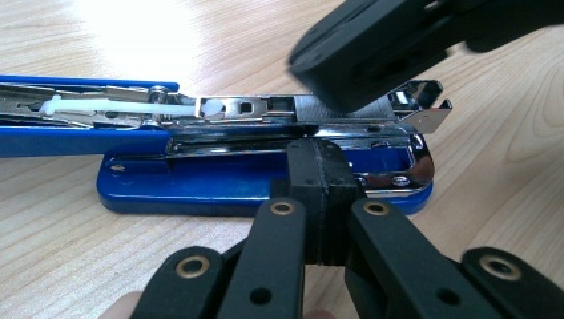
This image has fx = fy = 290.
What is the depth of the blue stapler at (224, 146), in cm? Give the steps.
Actual size ≈ 4.4 cm
Edges: (223, 215), (225, 96)
Apparent size = √((225 − 223)² + (215 − 96)²) = 119 px
Depth = focal length × actual size / apparent size = 290 × 4.4 / 119 = 10.7 cm
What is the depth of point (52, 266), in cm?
9.7
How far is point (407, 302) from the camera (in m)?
0.035
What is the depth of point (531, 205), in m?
0.130
